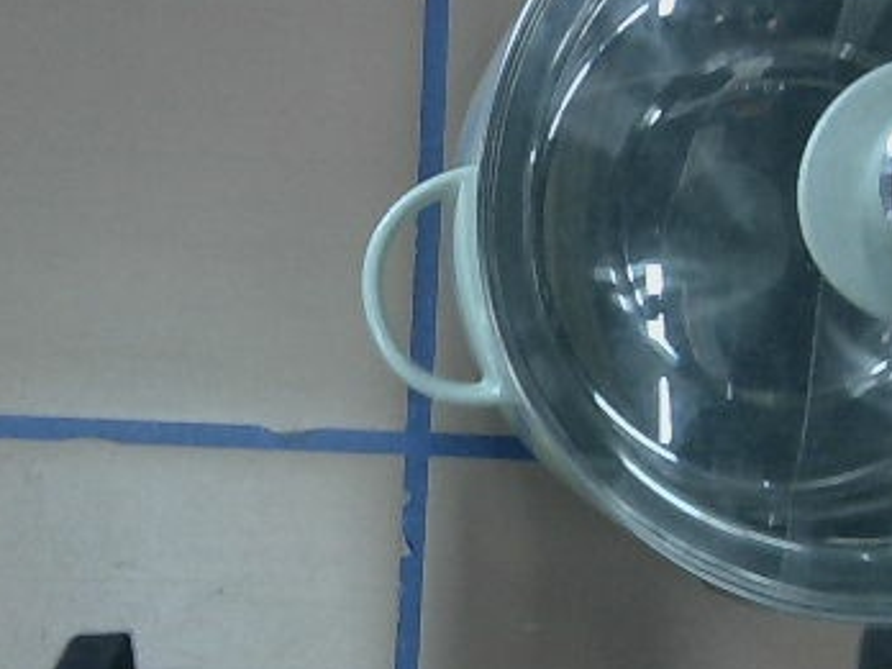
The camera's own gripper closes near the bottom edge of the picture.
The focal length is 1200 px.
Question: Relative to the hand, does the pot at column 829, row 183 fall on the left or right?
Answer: Right

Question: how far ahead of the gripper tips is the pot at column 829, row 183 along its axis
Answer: Approximately 17.0 centimeters

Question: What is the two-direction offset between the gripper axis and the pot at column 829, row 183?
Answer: Right by 9.4 centimeters, then up by 5.5 centimeters

